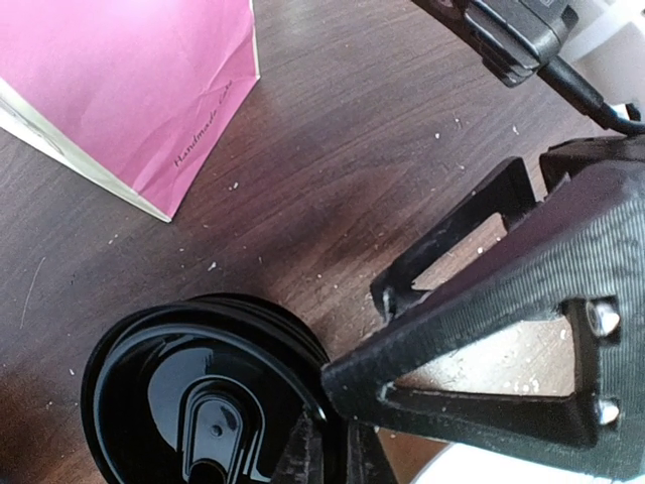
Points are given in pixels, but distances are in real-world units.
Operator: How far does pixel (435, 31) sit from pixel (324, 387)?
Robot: Pixel (324, 387) and pixel (435, 31) sit about 26.0 centimeters from each other.
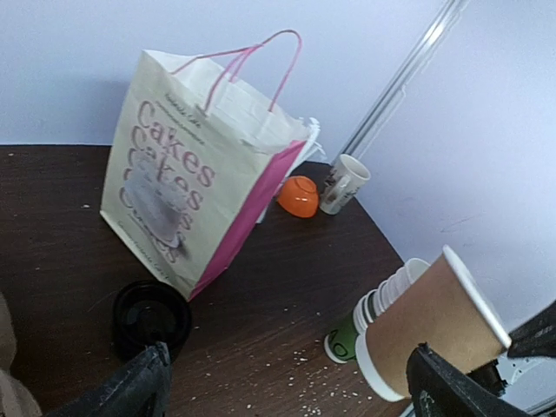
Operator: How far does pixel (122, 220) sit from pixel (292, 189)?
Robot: Pixel (292, 189) and pixel (122, 220) sit about 38.6 centimeters from each other.
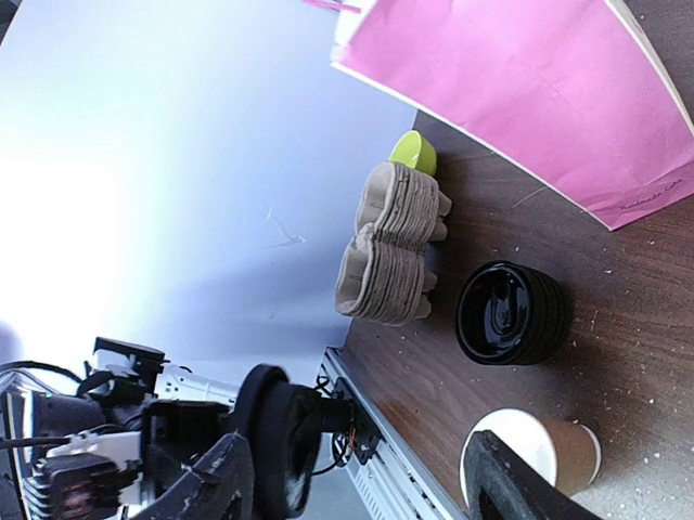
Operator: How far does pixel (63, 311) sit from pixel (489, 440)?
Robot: Pixel (489, 440) and pixel (63, 311) sit about 81.6 centimeters from each other.
